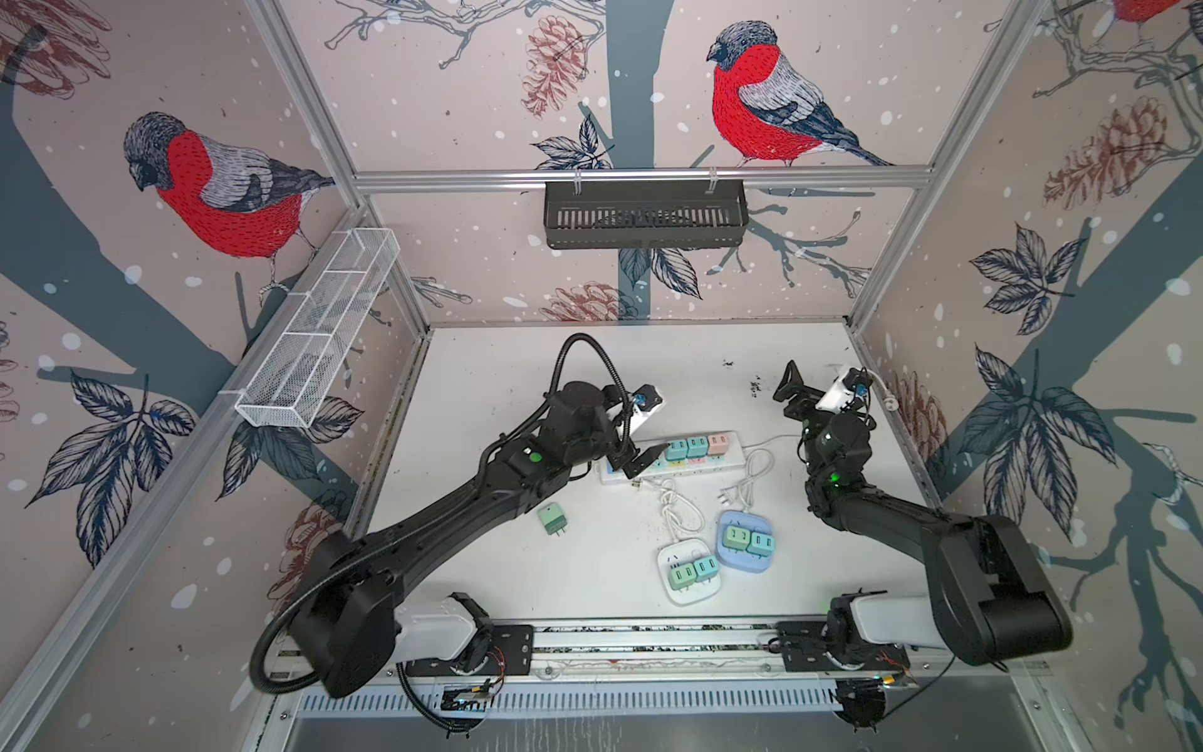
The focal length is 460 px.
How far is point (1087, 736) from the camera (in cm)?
67.7
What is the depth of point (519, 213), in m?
1.032
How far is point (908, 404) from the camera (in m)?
1.060
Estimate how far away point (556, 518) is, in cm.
87.0
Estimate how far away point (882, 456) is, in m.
0.985
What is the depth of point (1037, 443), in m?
0.712
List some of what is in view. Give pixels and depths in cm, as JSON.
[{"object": "white square socket cube", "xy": [689, 571], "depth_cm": 75.9}, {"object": "green plug adapter by strip", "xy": [735, 537], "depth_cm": 79.7}, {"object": "green plug adapter middle cluster", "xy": [682, 576], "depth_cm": 75.5}, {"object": "blue square socket cube", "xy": [728, 559], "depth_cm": 82.0}, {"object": "teal plug adapter by strip", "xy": [762, 544], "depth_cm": 78.7}, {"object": "teal plug adapter right cluster", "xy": [706, 568], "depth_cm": 76.3}]
